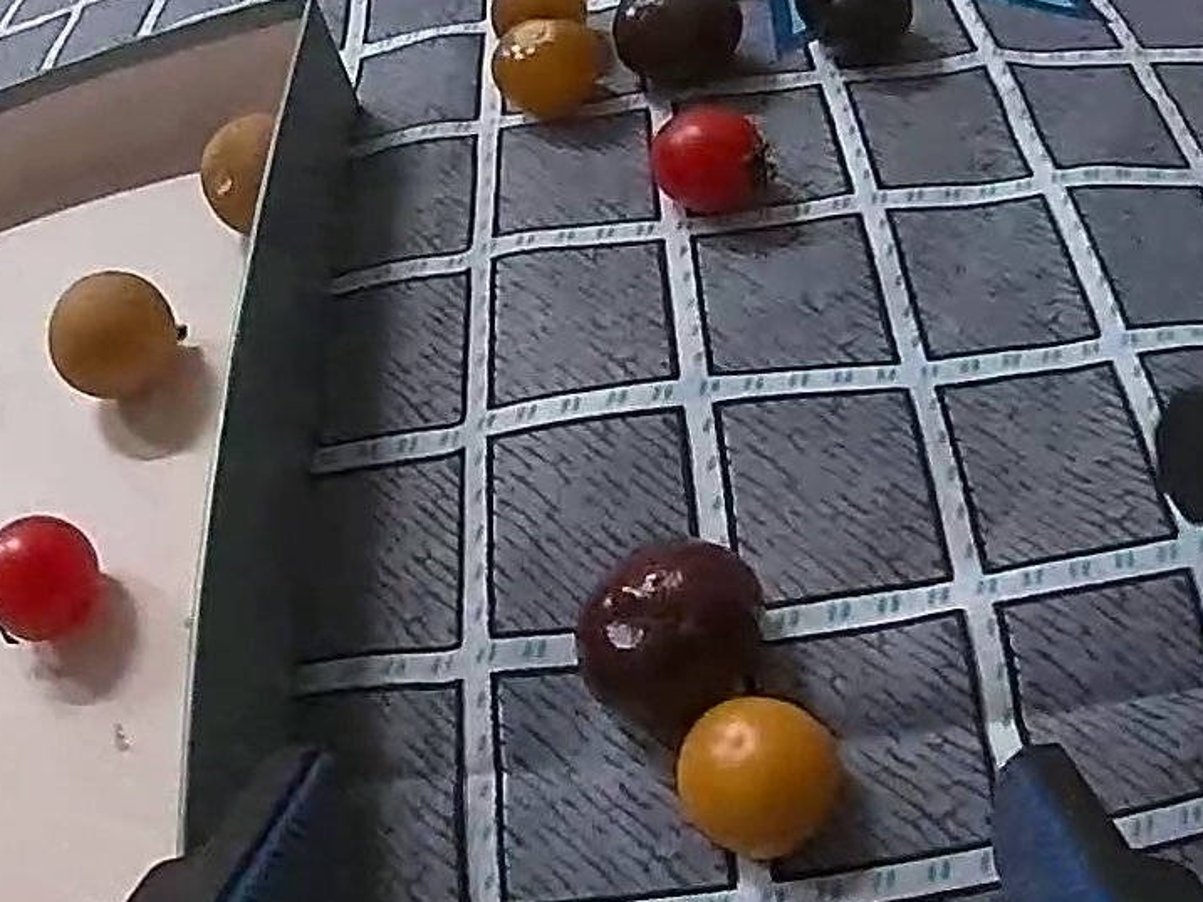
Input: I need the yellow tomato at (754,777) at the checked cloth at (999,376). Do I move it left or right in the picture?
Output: right
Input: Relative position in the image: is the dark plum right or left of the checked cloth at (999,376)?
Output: left
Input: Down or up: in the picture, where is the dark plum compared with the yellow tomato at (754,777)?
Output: up
